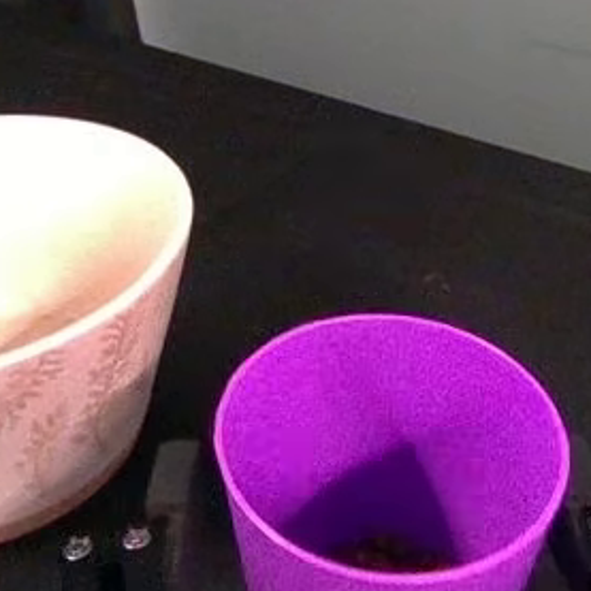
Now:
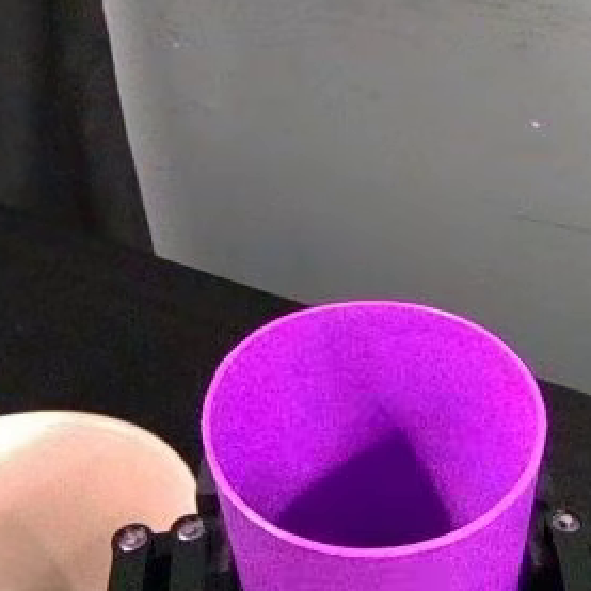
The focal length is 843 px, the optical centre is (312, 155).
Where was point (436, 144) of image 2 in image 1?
out of view
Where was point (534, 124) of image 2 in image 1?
out of view
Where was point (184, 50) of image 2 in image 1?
out of view
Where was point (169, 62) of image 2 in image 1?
out of view
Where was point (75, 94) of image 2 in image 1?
out of view
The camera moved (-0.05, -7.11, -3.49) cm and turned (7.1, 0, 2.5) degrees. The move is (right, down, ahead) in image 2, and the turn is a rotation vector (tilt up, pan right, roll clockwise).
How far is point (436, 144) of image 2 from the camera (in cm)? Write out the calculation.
Same point in image 1: out of view, so can't triangulate
Depth ≈ 78.3 cm
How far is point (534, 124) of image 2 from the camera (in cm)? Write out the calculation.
Same point in image 1: out of view, so can't triangulate
Depth ≈ 72.5 cm
